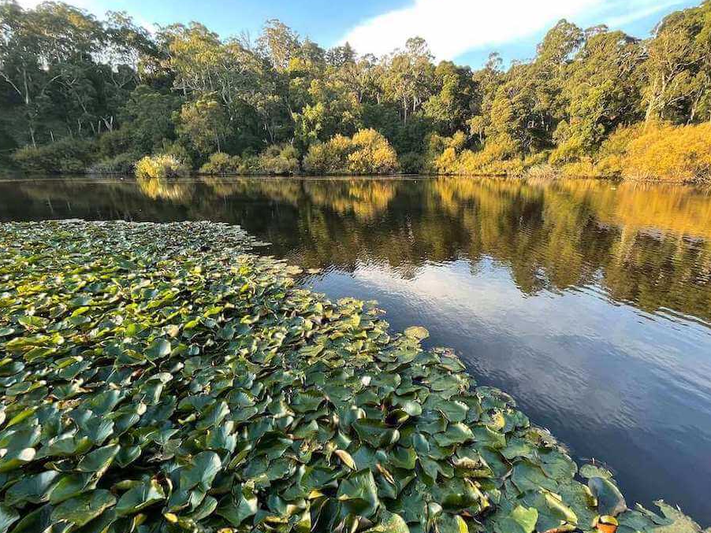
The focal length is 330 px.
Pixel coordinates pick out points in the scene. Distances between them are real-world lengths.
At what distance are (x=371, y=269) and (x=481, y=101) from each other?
2329 inches

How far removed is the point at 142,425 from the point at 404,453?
2.25 meters

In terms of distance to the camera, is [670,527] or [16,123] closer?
[670,527]

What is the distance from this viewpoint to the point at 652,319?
599 cm

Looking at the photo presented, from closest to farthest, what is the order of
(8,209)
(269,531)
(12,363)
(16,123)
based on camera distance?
(269,531) → (12,363) → (8,209) → (16,123)

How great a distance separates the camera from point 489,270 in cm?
881

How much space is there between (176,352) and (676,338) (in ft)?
25.3

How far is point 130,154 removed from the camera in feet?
138

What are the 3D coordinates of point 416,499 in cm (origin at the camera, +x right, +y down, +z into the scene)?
(44, 163, 232)

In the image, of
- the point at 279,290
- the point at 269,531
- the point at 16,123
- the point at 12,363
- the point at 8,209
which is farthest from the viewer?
the point at 16,123

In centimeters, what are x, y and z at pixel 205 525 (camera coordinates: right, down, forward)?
(-91, 159, 212)

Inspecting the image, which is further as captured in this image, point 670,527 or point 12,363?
point 12,363

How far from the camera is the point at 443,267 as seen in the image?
30.0 feet

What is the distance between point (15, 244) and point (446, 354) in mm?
11123

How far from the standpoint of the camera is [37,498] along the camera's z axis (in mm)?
2210

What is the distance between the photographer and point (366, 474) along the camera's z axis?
2339 mm

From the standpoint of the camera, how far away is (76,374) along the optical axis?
3.61 meters

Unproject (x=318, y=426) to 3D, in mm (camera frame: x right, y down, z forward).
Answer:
(-308, 1403, 2957)

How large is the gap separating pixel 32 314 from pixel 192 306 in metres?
1.94

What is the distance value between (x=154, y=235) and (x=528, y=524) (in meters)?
12.2

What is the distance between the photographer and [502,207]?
18.4m

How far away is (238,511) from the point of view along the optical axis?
2.17 meters
